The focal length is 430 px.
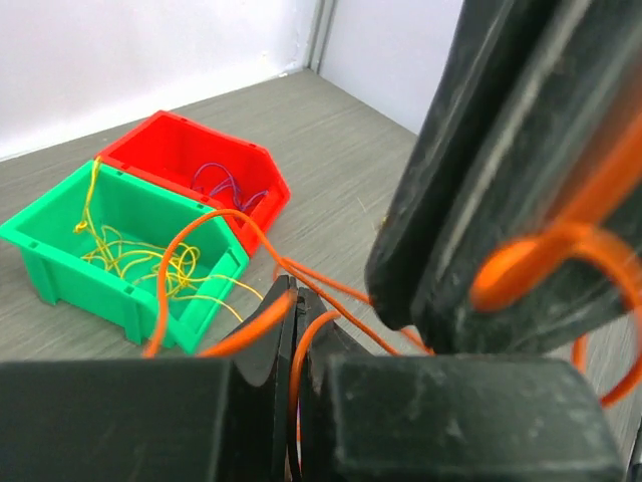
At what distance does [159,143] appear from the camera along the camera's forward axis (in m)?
0.51

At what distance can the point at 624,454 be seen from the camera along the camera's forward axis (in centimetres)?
42.3

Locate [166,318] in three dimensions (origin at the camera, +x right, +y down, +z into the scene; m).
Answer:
(-0.124, 0.062, 0.341)

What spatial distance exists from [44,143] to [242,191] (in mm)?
264

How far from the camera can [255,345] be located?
0.09 metres

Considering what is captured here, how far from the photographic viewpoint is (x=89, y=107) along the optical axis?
574 millimetres

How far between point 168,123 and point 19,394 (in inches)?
20.51

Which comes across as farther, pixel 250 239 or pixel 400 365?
pixel 250 239

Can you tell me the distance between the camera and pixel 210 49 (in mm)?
675

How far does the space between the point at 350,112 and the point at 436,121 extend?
0.72 metres

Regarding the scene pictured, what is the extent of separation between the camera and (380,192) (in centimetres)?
62.4

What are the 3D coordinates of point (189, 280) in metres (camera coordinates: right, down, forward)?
(-0.130, 0.039, 0.421)

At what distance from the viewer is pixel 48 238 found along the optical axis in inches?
14.92

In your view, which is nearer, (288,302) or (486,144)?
(486,144)

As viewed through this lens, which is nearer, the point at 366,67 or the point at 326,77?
the point at 366,67

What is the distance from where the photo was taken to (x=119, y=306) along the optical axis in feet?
1.18

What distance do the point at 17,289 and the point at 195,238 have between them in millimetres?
169
